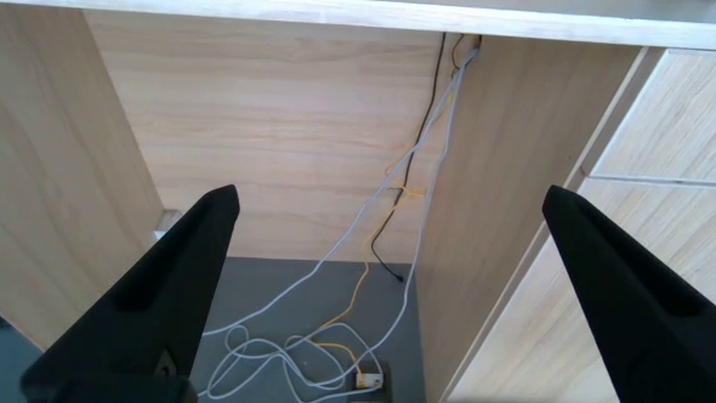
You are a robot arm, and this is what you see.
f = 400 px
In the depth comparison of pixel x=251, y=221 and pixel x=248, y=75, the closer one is pixel x=248, y=75.
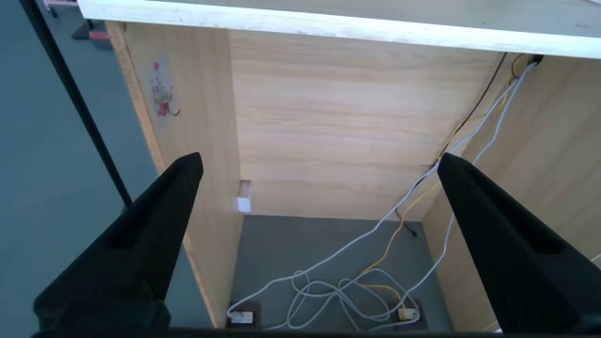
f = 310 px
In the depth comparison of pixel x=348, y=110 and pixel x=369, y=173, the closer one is pixel x=348, y=110.
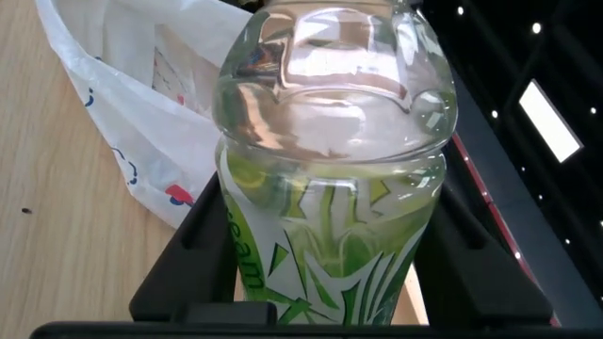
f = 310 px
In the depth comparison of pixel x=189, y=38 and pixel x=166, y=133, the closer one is pixel x=166, y=133.
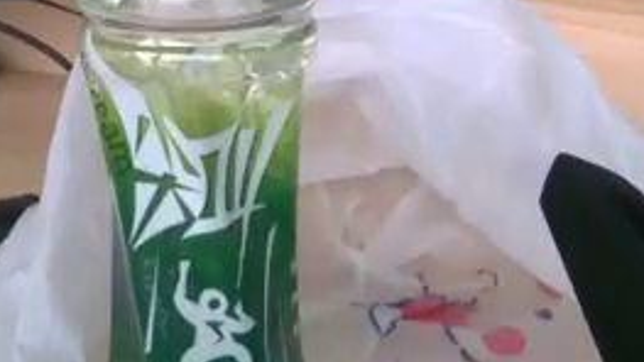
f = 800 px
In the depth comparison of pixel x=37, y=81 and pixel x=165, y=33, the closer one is pixel x=165, y=33.
